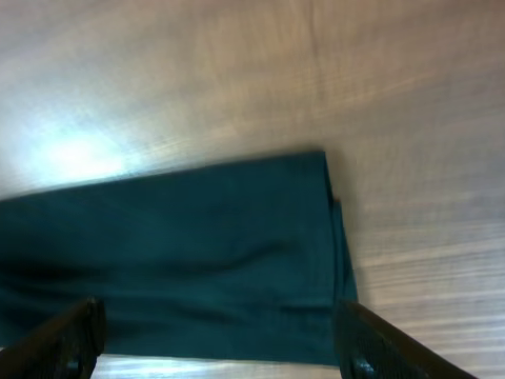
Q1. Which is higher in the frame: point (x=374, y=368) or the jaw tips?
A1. The jaw tips.

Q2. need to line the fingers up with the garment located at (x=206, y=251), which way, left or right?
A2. Left.

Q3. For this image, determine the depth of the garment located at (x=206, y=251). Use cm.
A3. 30.0 cm.

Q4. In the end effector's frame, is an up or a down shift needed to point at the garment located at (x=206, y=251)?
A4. Down.

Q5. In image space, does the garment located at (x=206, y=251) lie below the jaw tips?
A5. No.

